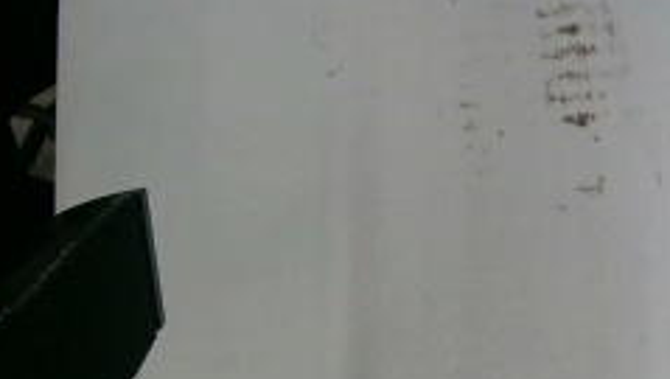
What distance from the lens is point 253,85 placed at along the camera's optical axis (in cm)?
27.9

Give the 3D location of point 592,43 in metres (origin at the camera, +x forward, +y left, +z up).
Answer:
(0.288, -0.127, 0.072)

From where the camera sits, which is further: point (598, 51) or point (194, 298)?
point (598, 51)

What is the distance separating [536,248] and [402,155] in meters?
0.075

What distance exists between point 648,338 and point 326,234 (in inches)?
6.08

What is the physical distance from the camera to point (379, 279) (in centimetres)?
26.9

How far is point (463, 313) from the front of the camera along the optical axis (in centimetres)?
26.8

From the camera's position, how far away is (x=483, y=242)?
0.272 meters

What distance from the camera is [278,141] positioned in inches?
10.86

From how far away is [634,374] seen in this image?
267mm

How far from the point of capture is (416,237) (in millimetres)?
272

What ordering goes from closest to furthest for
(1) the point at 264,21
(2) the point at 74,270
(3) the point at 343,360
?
1. (2) the point at 74,270
2. (3) the point at 343,360
3. (1) the point at 264,21

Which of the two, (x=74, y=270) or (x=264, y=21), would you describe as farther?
(x=264, y=21)

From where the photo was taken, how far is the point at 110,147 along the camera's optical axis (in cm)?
27.3

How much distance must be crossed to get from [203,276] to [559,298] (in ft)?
0.519

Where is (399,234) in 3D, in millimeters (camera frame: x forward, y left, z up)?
(272, -29, -20)

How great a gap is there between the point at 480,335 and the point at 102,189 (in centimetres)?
17.7

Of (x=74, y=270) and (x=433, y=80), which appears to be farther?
(x=433, y=80)

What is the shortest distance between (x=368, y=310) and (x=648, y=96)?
6.72 inches

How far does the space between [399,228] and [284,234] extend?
51 millimetres

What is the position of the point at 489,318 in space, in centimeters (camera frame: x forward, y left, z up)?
(26.8, -6.9, -5.7)

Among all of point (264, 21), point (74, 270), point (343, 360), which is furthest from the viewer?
point (264, 21)

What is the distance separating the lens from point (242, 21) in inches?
11.16
